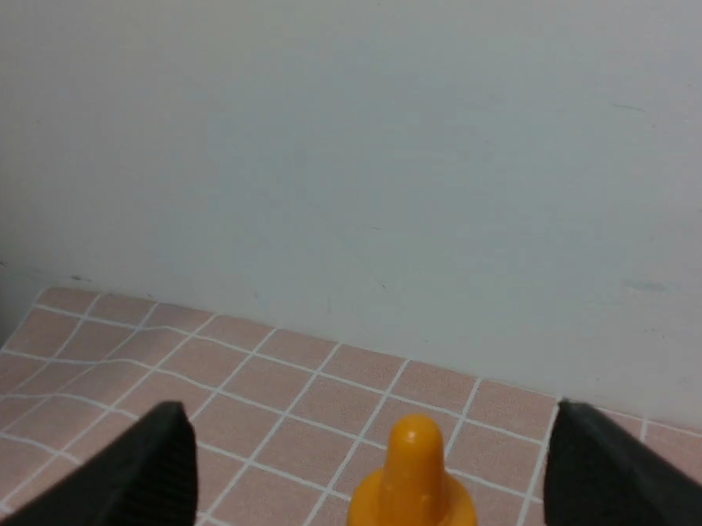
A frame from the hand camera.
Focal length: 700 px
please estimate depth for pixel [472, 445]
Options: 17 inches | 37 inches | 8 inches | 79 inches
17 inches
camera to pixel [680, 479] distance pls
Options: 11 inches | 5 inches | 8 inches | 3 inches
3 inches
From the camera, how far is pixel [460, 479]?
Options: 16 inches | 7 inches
16 inches
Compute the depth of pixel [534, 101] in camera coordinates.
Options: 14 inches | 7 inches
14 inches
